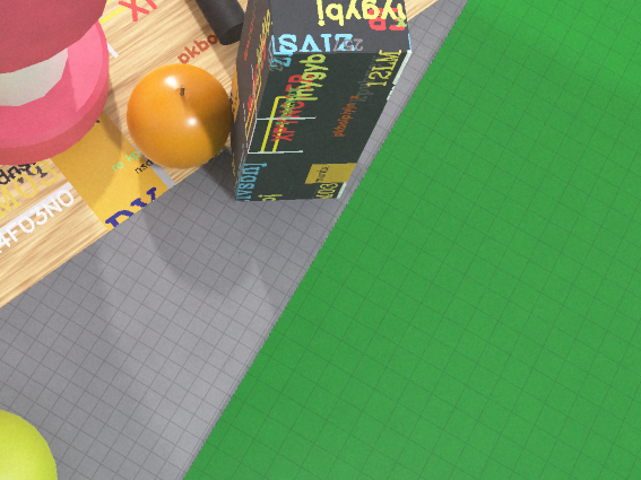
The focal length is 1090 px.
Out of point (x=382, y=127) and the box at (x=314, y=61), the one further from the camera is point (x=382, y=127).
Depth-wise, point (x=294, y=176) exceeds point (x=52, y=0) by 5.0 in.
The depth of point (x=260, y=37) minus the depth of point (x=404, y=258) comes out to -41.2 in.
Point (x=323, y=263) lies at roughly 62.4 in from the camera.
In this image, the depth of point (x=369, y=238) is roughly 63.3 in.
